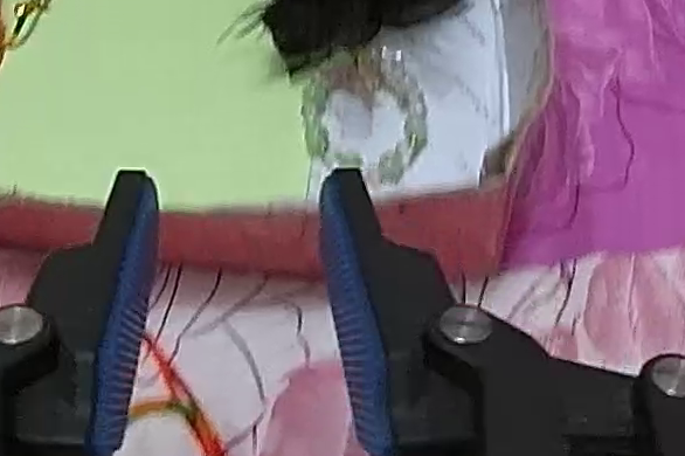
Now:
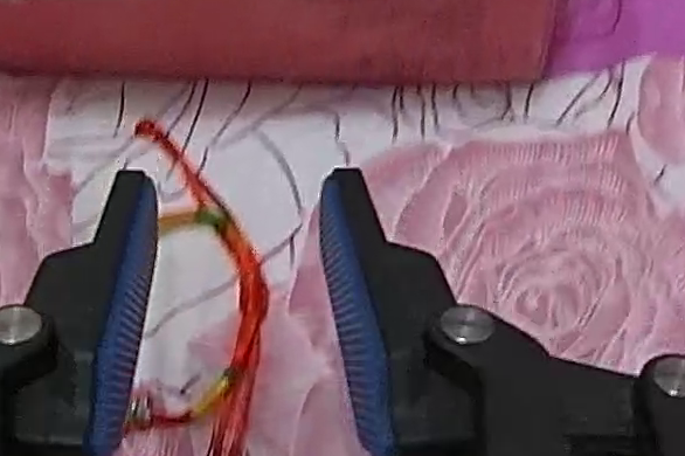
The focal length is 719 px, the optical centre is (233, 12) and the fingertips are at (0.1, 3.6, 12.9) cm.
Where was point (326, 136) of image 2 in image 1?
[288, 329]
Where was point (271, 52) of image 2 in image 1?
[238, 252]
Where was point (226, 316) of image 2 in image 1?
out of view
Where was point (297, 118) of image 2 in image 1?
[262, 311]
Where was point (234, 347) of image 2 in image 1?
out of view
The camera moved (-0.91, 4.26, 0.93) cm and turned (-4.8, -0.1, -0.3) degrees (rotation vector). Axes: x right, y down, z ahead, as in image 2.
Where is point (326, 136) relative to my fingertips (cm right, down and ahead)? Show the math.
In image 1: (288, 329)
Lens distortion: too large to triangulate
Depth by eye: about 19.2 cm
Right of the camera = (x - centre x) * depth / focal length = (326 - 233) * 19.2 / 719 = 2.5 cm
Down from the camera = (y - centre y) * depth / focal length = (136 - 12) * 19.2 / 719 = 3.3 cm
From the fingertips = (right, down, depth) - fingertips = (2.5, 3.3, 19.2) - (0.1, 3.6, 12.9) = (2.4, -0.3, 6.3) cm
Is that point where the fingertips would close? no
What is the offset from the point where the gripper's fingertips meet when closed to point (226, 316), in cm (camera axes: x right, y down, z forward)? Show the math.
In image 1: out of view, so can't triangulate
Depth by eye: about 16.6 cm
Right of the camera: about -0.2 cm
Down from the camera: about 7.5 cm
From the fingertips = (right, down, depth) - fingertips = (-0.2, 7.5, 16.6) - (0.1, 3.6, 12.9) = (-0.3, 3.9, 3.7) cm
Is that point where the fingertips would close? no
